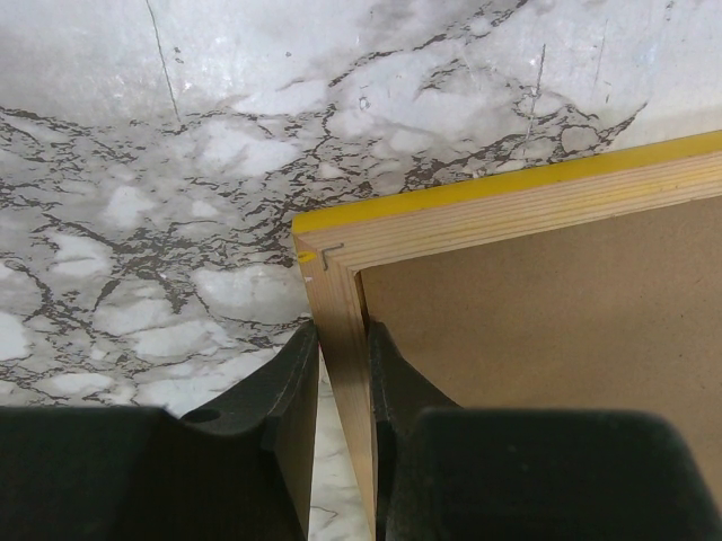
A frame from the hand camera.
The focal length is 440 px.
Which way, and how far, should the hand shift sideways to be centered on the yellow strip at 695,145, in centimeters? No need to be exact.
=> 11cm to the right
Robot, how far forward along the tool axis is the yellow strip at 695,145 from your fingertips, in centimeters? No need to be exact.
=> 4cm
